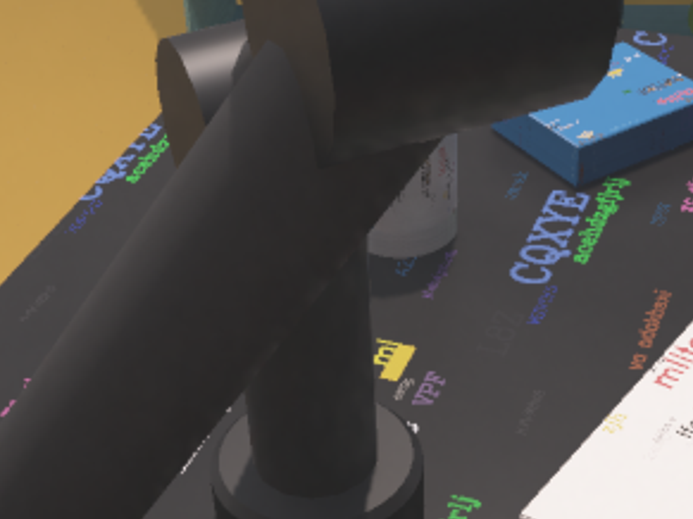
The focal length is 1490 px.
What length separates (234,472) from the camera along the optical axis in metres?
0.570

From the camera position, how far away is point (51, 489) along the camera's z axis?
0.391 meters

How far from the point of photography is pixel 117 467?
0.388m

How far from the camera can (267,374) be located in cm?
52.7

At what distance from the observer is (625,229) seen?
0.750 meters

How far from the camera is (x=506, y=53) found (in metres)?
0.336
